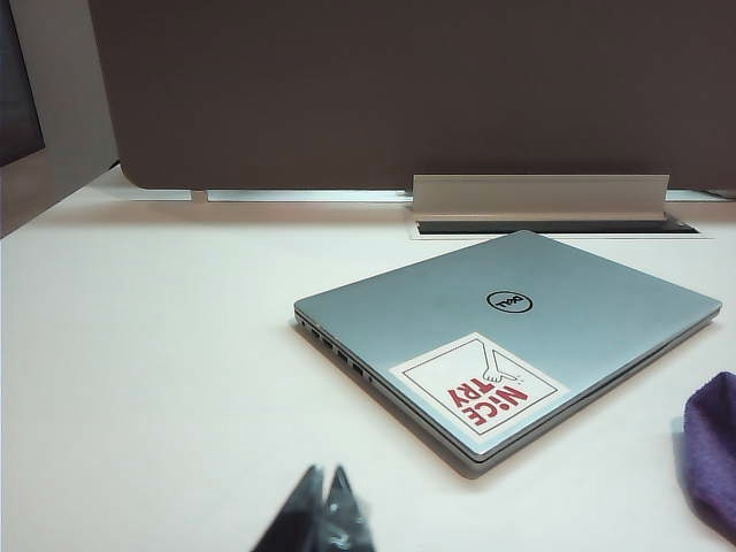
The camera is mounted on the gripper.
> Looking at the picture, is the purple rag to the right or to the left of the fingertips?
Right.
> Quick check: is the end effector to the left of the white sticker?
Yes.
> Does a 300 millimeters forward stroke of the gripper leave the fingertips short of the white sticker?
No.
